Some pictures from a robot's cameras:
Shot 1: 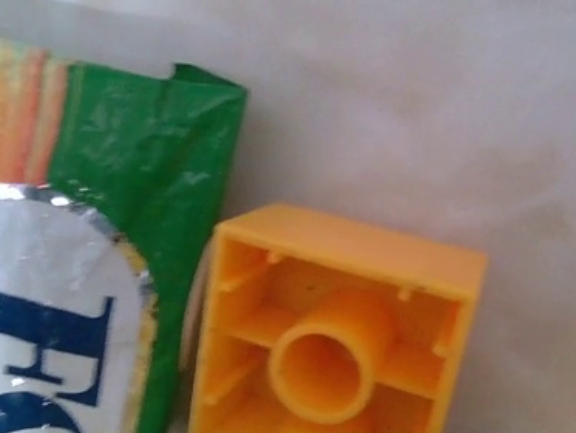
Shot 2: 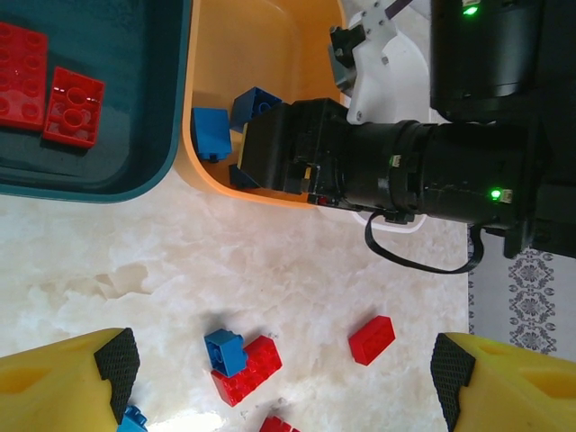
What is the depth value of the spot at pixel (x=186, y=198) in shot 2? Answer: 322 mm
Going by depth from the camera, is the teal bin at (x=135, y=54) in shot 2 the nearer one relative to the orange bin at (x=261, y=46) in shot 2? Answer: yes
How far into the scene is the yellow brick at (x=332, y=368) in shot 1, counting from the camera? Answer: 80 mm
